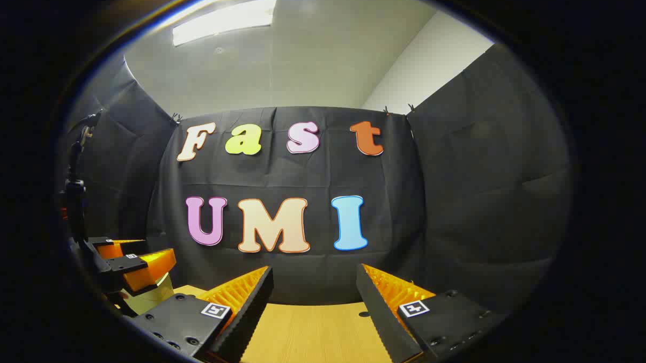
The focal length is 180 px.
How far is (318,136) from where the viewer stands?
1034 millimetres

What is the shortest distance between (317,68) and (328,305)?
2.69 meters

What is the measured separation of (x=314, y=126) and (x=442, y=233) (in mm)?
1009

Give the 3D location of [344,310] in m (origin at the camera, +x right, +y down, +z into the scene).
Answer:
(0.108, 0.631, 0.576)

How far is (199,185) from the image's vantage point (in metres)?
0.81

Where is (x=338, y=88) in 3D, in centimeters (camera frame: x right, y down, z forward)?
(25.2, -159.9, 233.4)

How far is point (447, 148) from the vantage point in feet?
2.67

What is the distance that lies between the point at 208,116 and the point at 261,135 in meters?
0.62

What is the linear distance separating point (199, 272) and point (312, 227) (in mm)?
667

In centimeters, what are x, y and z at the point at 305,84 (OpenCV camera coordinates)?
(-21.5, -159.9, 219.0)

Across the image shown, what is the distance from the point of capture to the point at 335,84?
7.383ft

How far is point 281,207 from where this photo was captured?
0.78m

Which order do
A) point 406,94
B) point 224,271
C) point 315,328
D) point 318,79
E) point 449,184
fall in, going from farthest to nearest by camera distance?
point 318,79 > point 406,94 > point 449,184 > point 224,271 > point 315,328

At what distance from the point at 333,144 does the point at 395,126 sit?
1.737ft

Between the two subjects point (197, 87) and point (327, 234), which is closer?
point (327, 234)

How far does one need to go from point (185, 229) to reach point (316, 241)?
2.335 feet

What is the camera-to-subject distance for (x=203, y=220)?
73.0 centimetres

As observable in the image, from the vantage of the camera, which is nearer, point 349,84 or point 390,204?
point 390,204

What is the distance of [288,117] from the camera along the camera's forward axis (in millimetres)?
1118

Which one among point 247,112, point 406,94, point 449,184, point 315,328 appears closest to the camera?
point 315,328

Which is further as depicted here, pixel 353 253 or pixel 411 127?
pixel 411 127

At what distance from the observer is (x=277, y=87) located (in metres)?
2.14

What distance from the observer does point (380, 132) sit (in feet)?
3.64
